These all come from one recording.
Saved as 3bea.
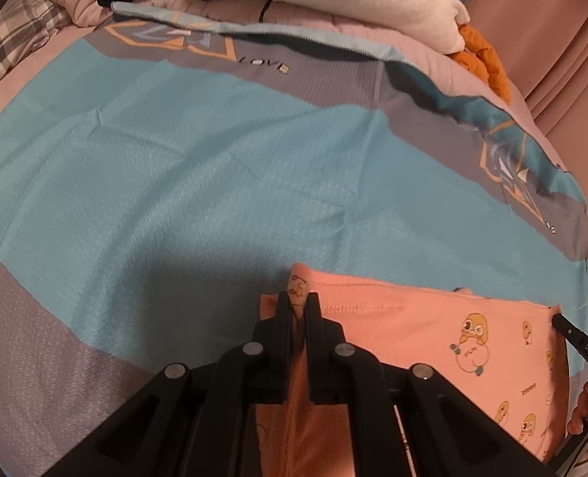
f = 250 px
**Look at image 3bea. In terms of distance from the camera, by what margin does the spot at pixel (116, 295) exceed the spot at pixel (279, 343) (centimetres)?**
about 2.5 cm

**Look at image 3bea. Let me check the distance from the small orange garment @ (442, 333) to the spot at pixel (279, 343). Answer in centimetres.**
about 11.2 cm

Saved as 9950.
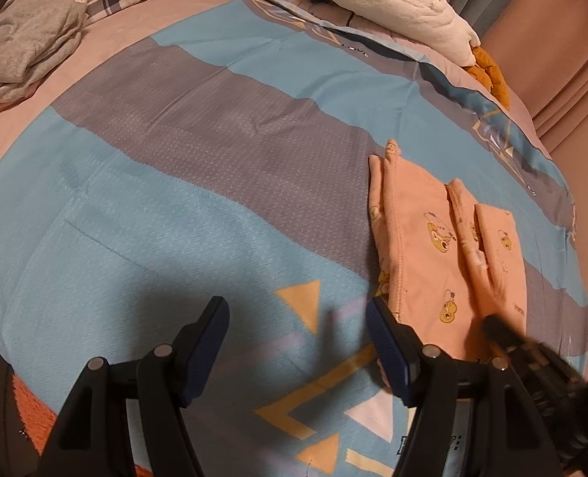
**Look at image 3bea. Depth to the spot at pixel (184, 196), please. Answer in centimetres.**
about 13.5 cm

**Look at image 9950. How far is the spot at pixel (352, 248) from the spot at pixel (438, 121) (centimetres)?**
about 34.6 cm

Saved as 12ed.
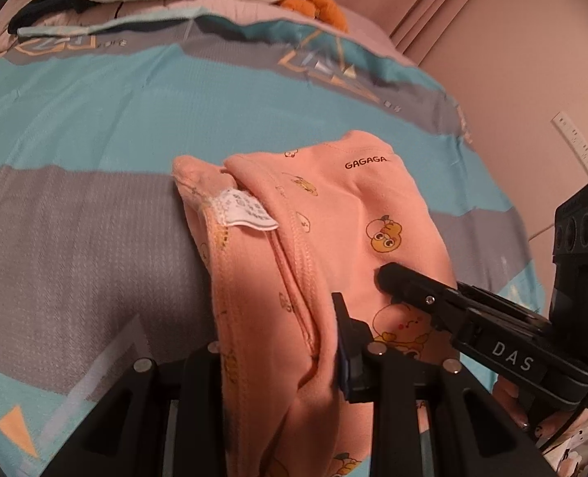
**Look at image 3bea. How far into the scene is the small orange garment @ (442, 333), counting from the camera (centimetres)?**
about 12.8 cm

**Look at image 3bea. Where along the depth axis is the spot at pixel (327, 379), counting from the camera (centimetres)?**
about 6.4 cm

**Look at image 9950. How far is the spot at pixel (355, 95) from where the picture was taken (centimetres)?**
about 29.3 cm

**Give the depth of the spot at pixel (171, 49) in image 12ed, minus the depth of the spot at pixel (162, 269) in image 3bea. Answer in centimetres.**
14.1 cm

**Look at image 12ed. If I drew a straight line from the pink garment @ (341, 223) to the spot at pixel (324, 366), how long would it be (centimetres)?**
about 9.4 cm

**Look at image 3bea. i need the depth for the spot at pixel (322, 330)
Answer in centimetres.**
about 8.5 cm

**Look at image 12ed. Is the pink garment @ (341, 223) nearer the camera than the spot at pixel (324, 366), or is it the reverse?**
the spot at pixel (324, 366)

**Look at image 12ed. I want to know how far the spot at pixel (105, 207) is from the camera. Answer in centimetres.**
about 14.3 cm

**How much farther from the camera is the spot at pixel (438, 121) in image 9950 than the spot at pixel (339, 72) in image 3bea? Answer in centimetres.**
9.7 cm

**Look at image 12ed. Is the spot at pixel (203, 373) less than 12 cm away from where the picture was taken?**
yes

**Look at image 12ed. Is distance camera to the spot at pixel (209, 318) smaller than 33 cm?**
yes

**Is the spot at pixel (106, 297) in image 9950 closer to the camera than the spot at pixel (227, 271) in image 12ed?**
no

